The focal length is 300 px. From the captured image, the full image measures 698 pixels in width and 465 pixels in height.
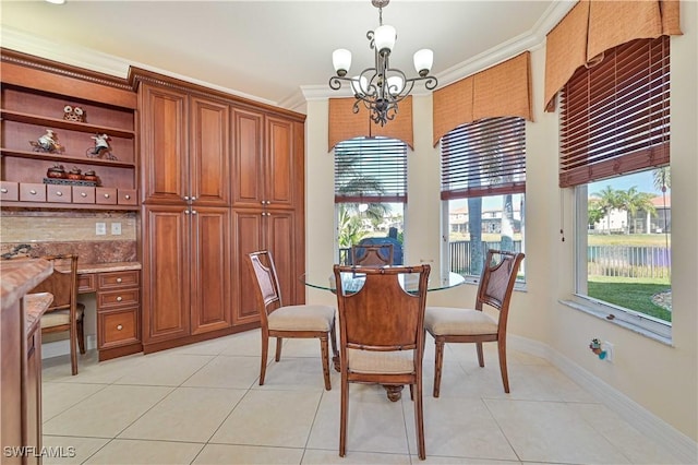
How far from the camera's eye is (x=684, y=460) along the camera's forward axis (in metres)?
1.40

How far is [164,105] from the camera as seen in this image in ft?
8.67

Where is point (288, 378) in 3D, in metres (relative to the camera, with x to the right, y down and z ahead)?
(-0.44, 1.05, 2.20)

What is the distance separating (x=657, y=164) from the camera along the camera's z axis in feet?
5.20

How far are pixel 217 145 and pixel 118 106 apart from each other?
2.83ft

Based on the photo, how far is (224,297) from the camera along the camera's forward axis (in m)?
2.97

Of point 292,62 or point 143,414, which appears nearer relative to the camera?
point 143,414

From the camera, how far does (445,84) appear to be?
315cm

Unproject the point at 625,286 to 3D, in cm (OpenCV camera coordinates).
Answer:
(171, 33, 189)

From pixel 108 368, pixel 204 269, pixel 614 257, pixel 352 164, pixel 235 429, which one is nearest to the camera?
pixel 235 429

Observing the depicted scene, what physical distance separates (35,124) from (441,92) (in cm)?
364

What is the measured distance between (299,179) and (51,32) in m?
2.33

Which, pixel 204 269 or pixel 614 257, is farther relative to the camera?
pixel 204 269

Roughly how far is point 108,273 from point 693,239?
3644 mm

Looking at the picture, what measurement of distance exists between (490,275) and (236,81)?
10.5 ft

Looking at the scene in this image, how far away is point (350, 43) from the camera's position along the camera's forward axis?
2.62 meters

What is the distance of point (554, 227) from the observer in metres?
2.38

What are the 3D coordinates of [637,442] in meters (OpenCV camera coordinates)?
(1.45, 1.06, 1.53)

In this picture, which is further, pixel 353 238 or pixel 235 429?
pixel 353 238

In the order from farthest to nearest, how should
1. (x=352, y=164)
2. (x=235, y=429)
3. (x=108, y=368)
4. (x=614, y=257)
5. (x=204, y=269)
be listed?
1. (x=352, y=164)
2. (x=204, y=269)
3. (x=108, y=368)
4. (x=614, y=257)
5. (x=235, y=429)

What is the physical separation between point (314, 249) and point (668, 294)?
2804mm

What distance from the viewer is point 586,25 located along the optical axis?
193cm

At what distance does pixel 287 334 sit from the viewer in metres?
2.07
